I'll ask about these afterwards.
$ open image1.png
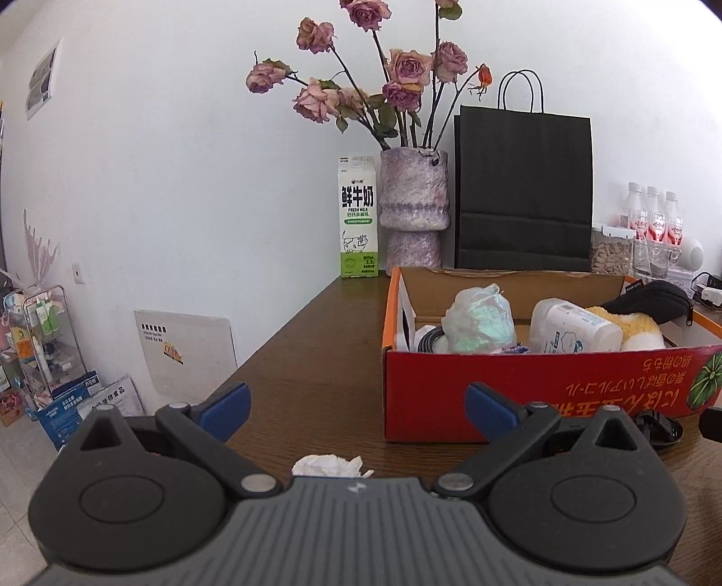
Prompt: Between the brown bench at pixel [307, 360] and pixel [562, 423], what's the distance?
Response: about 27.7 cm

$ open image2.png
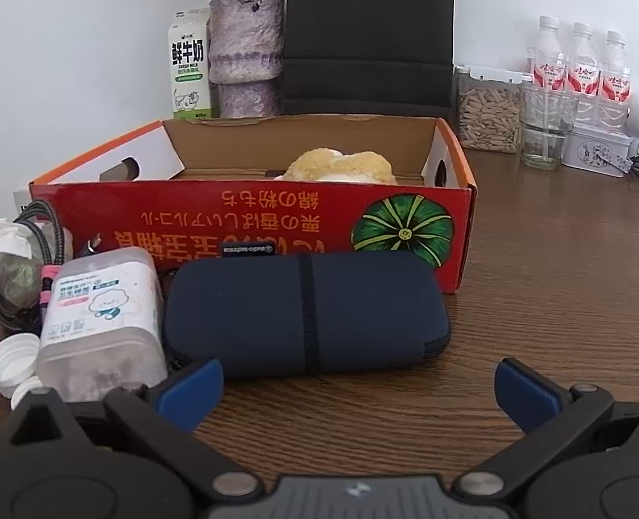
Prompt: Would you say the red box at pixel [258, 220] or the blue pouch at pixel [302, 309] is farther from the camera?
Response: the red box

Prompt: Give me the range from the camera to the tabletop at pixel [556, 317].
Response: about 22.9 cm

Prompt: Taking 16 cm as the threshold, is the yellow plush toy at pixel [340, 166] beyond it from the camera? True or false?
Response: true

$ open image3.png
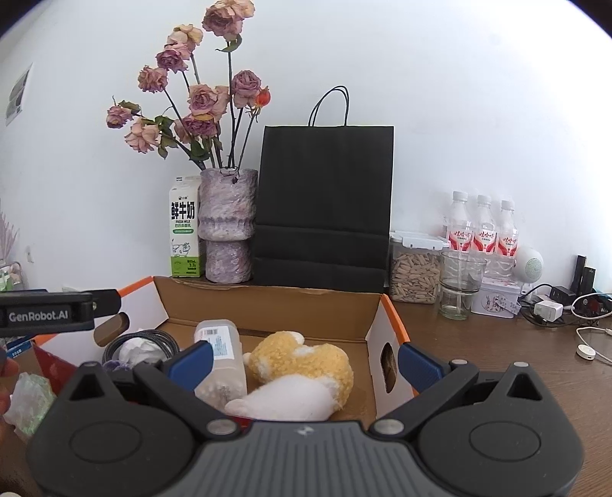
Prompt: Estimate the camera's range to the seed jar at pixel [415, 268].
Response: about 50.1 cm

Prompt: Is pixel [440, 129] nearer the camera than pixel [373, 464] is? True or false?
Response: false

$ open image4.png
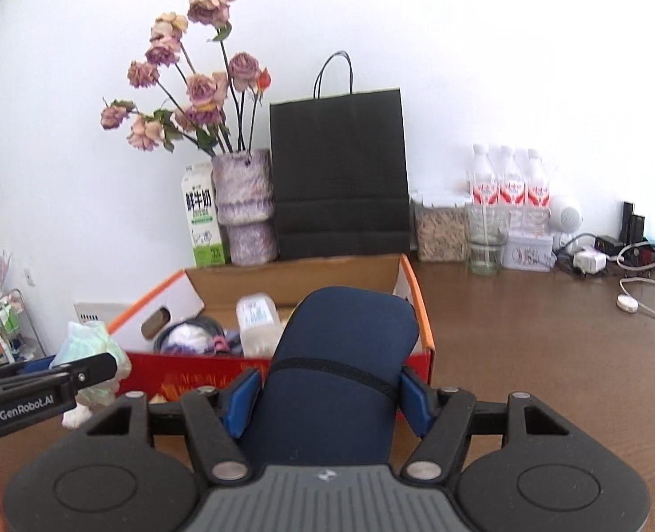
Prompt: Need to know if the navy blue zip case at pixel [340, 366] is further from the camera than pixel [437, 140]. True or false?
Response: false

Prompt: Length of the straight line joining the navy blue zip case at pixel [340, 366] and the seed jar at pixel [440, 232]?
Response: about 52.1 cm

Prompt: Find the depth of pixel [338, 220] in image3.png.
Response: about 50.8 cm

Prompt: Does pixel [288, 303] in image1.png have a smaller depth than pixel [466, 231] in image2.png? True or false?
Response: false

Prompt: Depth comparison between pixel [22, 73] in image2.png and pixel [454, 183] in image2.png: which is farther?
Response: pixel [22, 73] in image2.png

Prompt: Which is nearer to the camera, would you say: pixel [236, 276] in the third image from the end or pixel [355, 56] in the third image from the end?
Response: pixel [236, 276] in the third image from the end

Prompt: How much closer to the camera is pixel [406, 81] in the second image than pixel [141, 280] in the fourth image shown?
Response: 36.2 cm

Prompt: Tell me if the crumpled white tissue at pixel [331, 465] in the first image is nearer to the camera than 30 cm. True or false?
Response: true

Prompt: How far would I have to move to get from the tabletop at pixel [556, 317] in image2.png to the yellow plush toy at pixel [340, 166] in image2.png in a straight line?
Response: about 18.7 cm

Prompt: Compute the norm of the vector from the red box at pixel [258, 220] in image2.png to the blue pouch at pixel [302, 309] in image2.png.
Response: about 7.9 cm

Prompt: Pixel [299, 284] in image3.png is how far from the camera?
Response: about 55.1 cm

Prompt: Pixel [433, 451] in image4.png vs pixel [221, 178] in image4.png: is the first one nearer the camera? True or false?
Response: true

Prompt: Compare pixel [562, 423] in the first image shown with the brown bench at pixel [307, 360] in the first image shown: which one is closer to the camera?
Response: pixel [562, 423] in the first image shown

